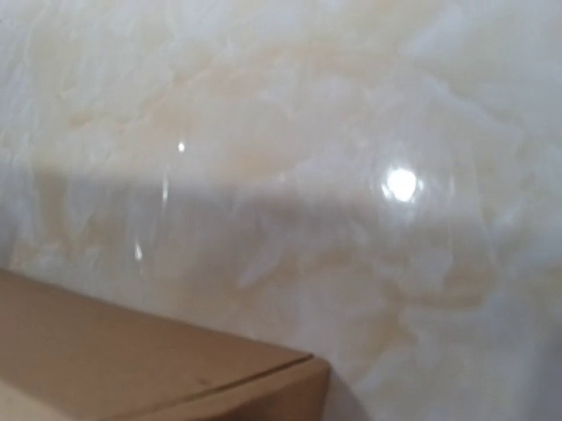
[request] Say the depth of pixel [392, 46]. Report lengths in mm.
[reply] 140 mm
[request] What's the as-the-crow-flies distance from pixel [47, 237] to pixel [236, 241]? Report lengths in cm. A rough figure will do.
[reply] 11 cm
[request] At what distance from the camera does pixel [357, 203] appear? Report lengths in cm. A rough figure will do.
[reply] 14 cm
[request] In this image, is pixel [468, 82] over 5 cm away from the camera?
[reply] yes
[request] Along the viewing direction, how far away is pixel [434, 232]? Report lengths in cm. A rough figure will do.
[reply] 13 cm
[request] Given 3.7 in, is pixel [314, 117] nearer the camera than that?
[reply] no
